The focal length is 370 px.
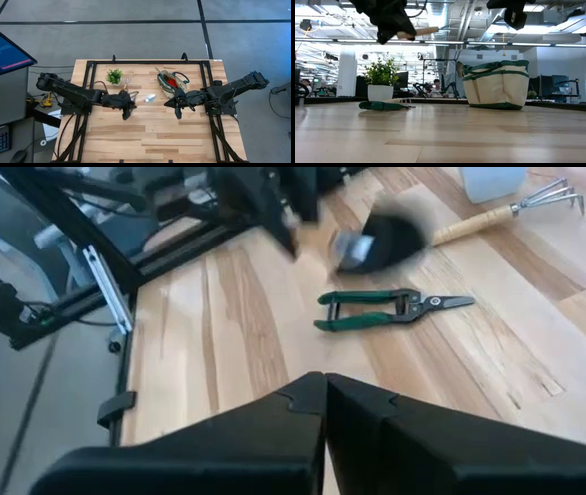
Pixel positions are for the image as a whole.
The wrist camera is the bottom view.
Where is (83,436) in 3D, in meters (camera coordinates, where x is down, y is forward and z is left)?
(0.491, 1.680, 0.965)

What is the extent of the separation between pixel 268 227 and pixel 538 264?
0.935ft

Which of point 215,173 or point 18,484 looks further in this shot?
point 18,484

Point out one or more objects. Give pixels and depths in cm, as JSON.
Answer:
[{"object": "wooden-handled rake", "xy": [515, 214], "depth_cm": 39.7}]

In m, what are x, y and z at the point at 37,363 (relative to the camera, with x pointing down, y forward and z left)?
(0.197, 2.221, 1.566)

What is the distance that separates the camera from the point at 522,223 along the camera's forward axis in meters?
0.407

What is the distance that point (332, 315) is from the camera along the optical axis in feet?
1.413

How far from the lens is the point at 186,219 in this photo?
0.719 metres

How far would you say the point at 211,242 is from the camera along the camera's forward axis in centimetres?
63.6

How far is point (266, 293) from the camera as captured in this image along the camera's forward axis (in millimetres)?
511

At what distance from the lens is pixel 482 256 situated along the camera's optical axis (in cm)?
40.2

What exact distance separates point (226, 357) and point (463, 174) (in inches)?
14.05

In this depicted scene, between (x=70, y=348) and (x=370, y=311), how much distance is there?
89.19 inches

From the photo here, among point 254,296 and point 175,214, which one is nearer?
point 175,214

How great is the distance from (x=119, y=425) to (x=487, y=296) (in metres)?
0.460

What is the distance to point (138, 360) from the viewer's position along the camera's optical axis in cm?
53.4

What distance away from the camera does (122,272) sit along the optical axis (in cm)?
63.8

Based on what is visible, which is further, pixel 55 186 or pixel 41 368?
pixel 41 368
